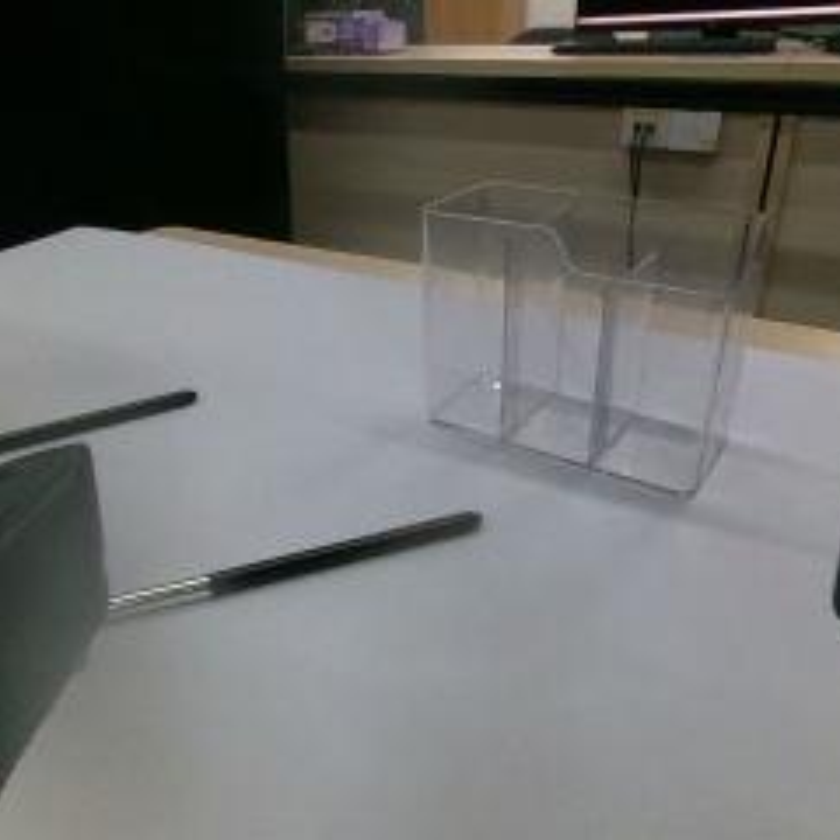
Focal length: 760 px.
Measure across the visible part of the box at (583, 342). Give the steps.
Actual size: about 11.3 cm
Opposite edges: (570, 459), (600, 198)
Size in the image = sqrt((600 - 570)^2 + (459 - 198)^2) = 263 px
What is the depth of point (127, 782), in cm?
19.9
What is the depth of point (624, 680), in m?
0.22
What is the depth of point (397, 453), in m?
0.34
